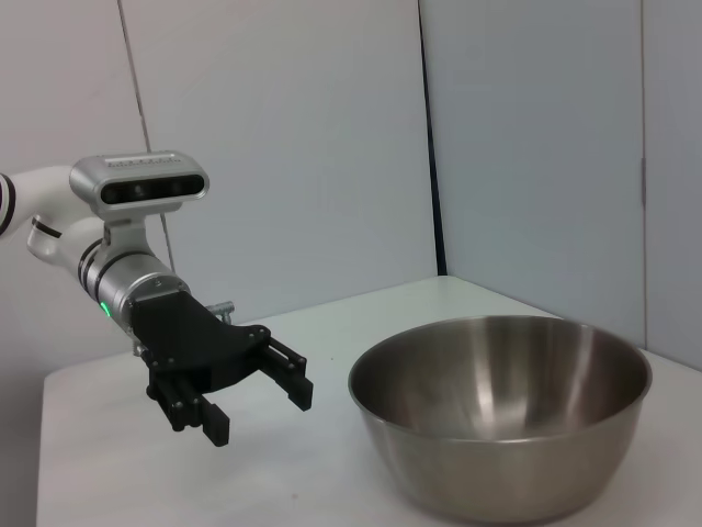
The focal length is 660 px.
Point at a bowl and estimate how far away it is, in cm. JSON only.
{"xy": [500, 419], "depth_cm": 57.4}
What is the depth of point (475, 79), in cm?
86.2
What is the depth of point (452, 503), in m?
0.45
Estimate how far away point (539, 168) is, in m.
0.79
